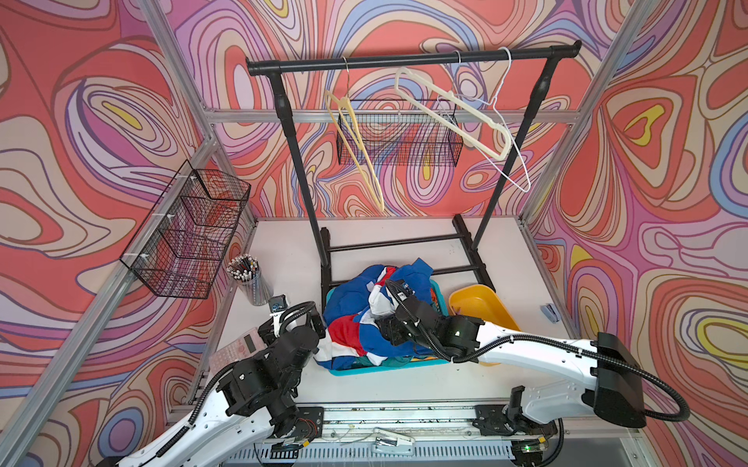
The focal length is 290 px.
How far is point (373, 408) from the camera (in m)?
0.79
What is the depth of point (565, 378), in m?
0.46
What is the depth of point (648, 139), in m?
0.69
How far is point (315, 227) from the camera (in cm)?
86.9
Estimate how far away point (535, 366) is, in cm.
47.6
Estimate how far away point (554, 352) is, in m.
0.46
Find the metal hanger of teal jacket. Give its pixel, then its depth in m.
(461, 134), 0.646 m
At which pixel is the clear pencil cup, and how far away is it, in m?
(245, 270), 0.835 m
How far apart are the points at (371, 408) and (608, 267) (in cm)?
78.2
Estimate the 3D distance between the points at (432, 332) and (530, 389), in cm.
29.6
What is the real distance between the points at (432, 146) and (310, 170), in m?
0.46
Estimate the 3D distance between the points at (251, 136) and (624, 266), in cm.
119.2
